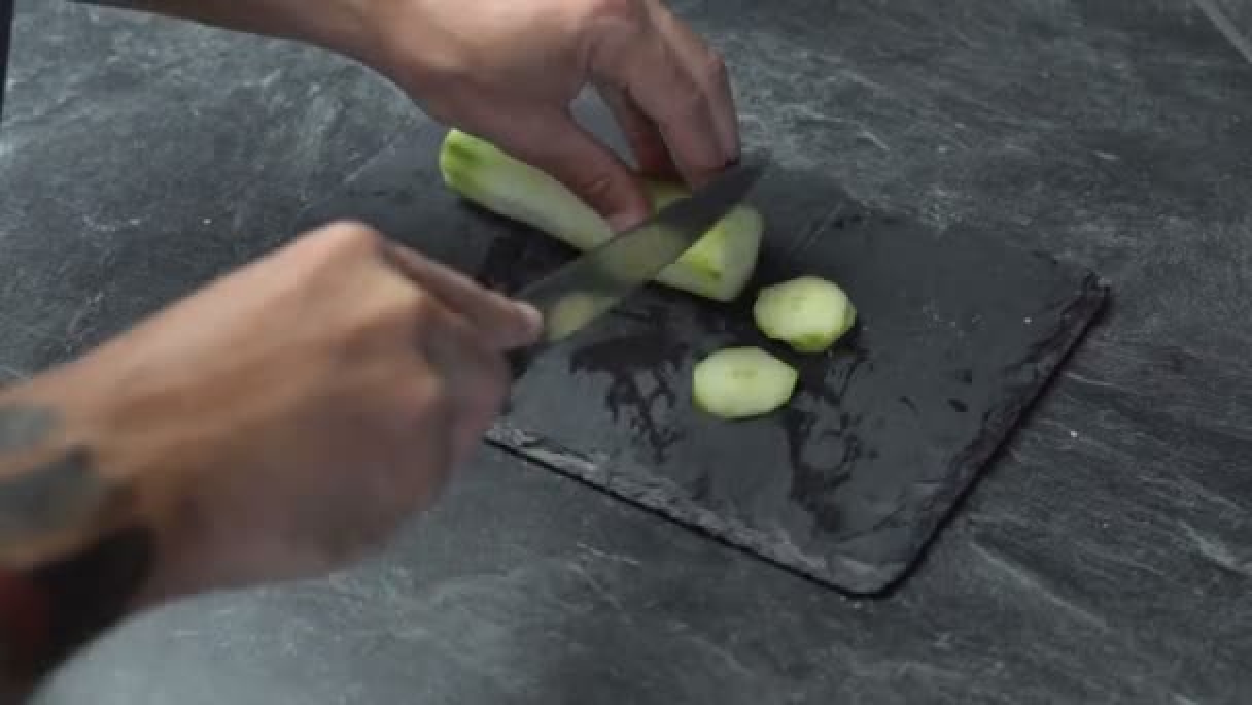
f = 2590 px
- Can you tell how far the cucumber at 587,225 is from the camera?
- 104.4 centimeters
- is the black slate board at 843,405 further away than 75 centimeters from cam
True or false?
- true
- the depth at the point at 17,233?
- 110.6 centimeters
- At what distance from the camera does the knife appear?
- 97.3 centimeters
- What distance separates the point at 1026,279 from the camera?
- 103.7 centimeters
